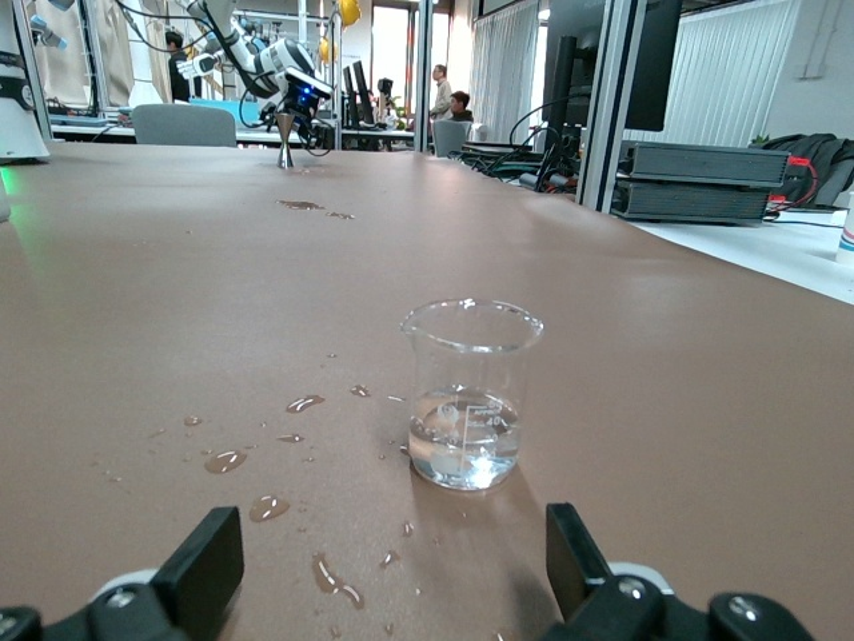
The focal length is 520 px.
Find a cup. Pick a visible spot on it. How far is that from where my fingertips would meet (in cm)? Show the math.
Where the fingertips would meet: pixel (395, 510), depth ≈ 16.4 cm
Cup: pixel (449, 414), depth ≈ 18.9 cm
Ahead = object depth − fingertip depth = 18.9 − 16.4 = 2.5 cm
Right of the fingertips ≈ 1.8 cm
Down from the fingertips ≈ -2.6 cm
Straight-line distance = √(ahead² + right² + down²) = √(2.5² + 1.8² + (-2.6)²) = 4.0 cm
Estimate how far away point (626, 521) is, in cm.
18.7
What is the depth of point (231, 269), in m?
0.440
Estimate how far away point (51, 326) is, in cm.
31.2
